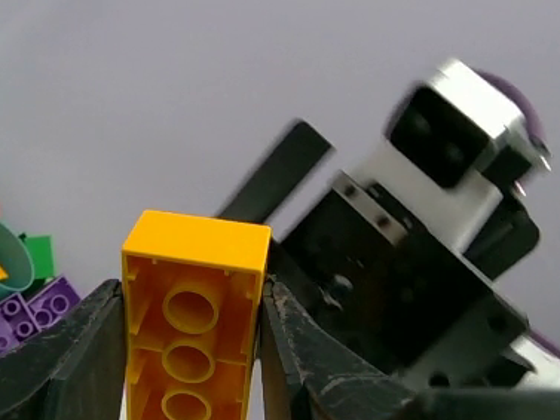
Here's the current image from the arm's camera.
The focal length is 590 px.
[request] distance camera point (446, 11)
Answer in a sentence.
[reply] The depth is 60.3 cm.
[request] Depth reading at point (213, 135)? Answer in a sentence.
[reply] That's 62.0 cm.
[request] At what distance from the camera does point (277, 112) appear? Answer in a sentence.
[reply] It's roughly 61.8 cm from the lens.
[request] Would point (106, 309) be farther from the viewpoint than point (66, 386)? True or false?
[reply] true
